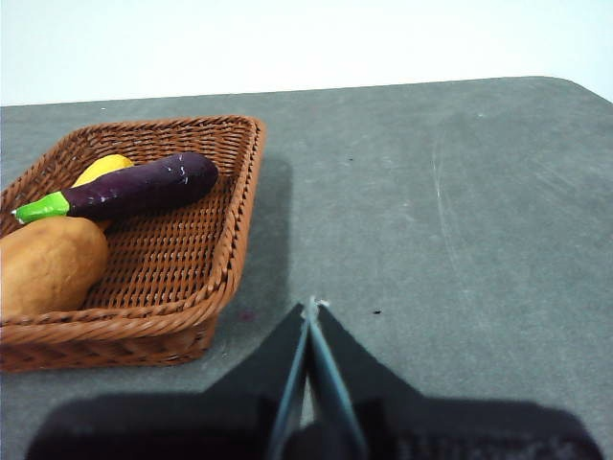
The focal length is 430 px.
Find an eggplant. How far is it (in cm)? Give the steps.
Position in the image: (173, 181)
Opposite edges: (22, 223), (217, 169)
Size in the image = √((217 − 22)² + (223 − 169)²) = 202 px
Actual size ≈ 16.4 cm
Depth = focal length × actual size / size in the image = 430 × 16.4 / 202 = 34.9 cm
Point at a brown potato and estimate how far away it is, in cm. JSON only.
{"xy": [54, 258], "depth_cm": 26.0}
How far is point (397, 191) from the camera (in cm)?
43.3
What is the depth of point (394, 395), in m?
0.079
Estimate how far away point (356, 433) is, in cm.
7.0
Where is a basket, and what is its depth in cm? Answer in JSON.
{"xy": [170, 277], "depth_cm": 31.9}
